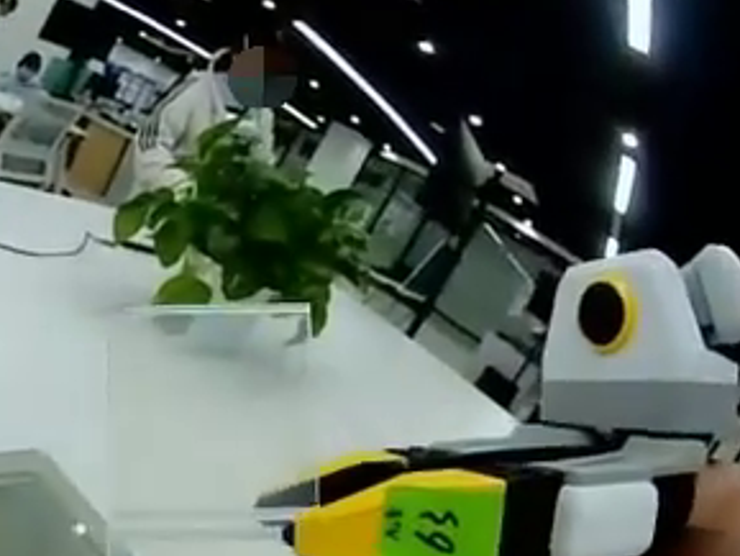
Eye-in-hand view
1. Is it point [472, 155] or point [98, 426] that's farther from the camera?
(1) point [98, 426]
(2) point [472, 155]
2
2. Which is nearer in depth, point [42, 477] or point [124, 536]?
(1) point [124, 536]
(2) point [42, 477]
1
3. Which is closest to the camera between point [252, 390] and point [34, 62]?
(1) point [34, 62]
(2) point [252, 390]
2
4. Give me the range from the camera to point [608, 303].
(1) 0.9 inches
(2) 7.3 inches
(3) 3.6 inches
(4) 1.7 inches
2
